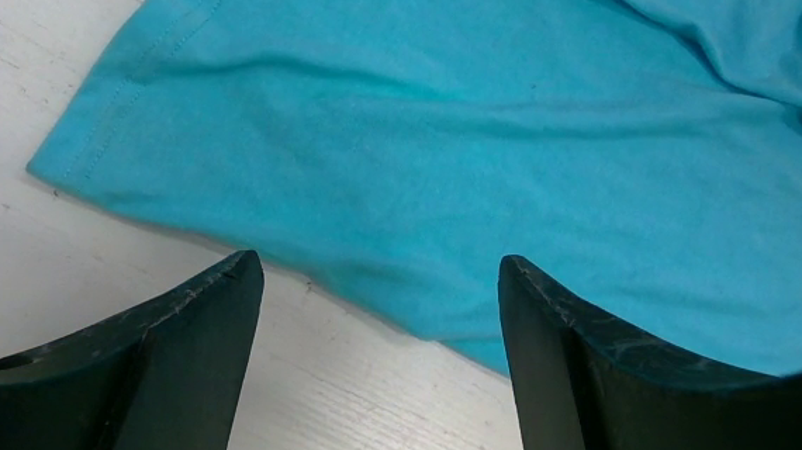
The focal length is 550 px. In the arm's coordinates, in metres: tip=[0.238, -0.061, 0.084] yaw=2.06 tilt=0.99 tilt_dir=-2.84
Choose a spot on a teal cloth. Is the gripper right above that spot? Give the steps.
Teal cloth: pixel (397, 76)
Spot straight below the gripper: (336, 260)
Error right in the image ~ 0.024 m
Error up in the image ~ 0.075 m
Image right, in the arm's axes = (cos(yaw), sin(yaw)) = (cos(2.06), sin(2.06)) = (-0.470, 0.883)
Image up, in the arm's axes = (-sin(yaw), cos(yaw)) = (-0.883, -0.470)
Move = error right * image right + error up * image up = 0.024 * (-0.470, 0.883) + 0.075 * (-0.883, -0.470) = (-0.078, -0.014) m
New position = tip + move = (0.238, -0.061) + (-0.078, -0.014) = (0.160, -0.075) m
Length of the move = sqrt((-0.078)**2 + (-0.014)**2) = 0.079 m
Lined up (within 0.02 m)? 0.079 >= 0.02, so no
